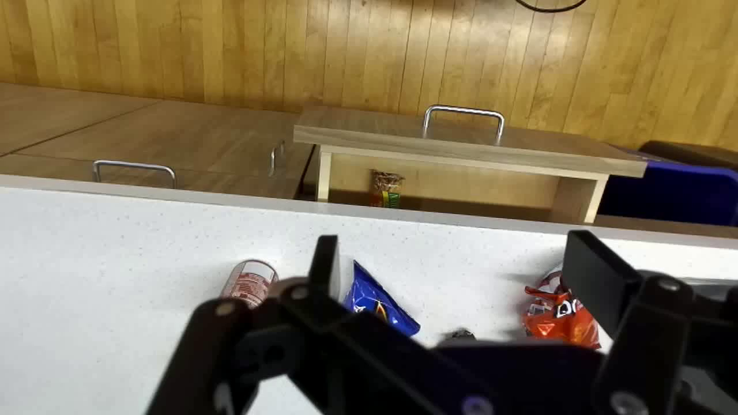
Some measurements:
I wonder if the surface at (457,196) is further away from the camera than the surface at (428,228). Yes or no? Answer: yes
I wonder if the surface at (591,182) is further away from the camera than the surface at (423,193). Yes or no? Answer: no
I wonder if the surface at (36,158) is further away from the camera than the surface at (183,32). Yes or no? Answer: no
